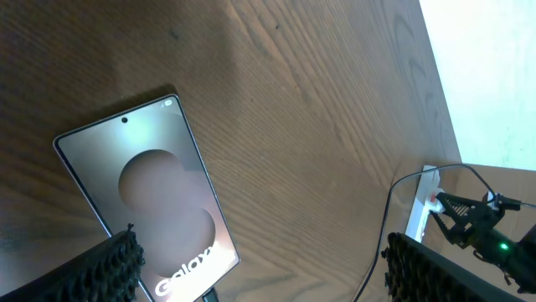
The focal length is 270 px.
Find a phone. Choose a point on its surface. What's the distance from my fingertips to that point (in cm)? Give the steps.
Where the fingertips would meet: at (267, 247), depth ≈ 9.5 cm
Phone: at (131, 156), depth ≈ 17.2 cm
Ahead = object depth - fingertip depth = 17.2 - 9.5 = 7.7 cm
Right of the fingertips ≈ -8.7 cm
Down from the fingertips ≈ -3.1 cm
Total distance = sqrt(ahead^2 + right^2 + down^2) = sqrt(7.7^2 + (-8.7)^2 + (-3.1)^2) = 12.0 cm
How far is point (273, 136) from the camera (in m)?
0.276
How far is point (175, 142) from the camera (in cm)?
19.1
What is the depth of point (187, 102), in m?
0.205
